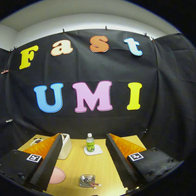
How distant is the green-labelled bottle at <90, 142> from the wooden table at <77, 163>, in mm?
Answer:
212
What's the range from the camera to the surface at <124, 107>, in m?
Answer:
0.826
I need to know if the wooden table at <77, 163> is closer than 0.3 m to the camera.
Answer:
No
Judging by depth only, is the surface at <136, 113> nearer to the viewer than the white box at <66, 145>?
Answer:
No
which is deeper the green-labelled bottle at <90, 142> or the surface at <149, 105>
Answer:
surface at <149, 105>
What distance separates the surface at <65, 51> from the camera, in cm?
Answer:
72.0
